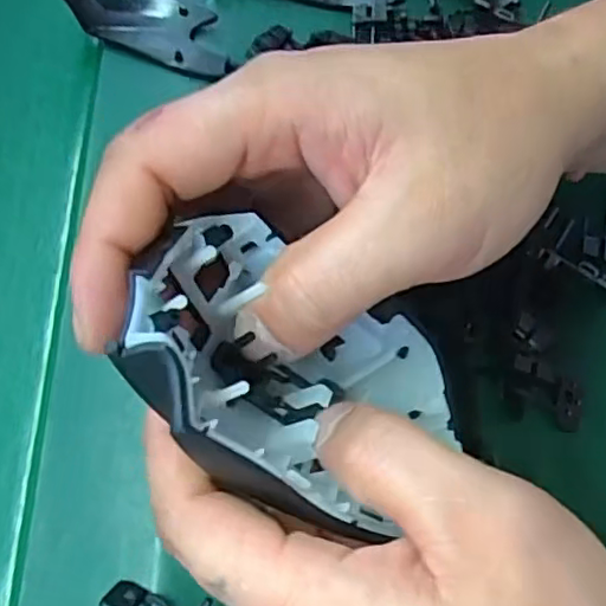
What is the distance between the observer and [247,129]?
0.605 ft

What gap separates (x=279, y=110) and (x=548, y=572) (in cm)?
12.9

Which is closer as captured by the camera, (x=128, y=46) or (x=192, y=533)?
(x=192, y=533)

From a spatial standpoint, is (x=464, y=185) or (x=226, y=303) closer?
(x=464, y=185)

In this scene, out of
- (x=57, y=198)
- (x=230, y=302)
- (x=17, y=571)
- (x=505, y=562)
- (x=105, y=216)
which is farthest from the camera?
(x=57, y=198)

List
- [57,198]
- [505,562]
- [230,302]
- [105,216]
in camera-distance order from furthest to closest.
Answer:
[57,198] > [230,302] > [105,216] > [505,562]

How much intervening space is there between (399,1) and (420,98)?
18.2cm

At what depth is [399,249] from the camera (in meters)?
0.182

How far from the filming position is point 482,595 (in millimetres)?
157

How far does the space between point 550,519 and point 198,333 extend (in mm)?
107

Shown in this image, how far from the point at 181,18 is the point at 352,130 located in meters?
0.197

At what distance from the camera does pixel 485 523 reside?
164 millimetres

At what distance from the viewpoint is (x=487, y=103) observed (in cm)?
19.3

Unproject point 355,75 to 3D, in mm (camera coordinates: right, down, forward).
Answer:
(14, -59, 188)

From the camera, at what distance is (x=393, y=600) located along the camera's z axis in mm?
162

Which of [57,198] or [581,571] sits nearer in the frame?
[581,571]

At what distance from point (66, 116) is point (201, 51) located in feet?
0.230

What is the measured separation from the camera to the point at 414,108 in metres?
0.188

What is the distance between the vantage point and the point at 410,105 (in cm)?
18.8

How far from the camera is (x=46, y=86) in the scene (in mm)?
353

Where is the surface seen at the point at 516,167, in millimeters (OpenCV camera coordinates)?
(57, -36, 191)

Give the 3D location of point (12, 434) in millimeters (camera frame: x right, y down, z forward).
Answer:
(-116, 53, 290)

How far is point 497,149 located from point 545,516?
9.5cm
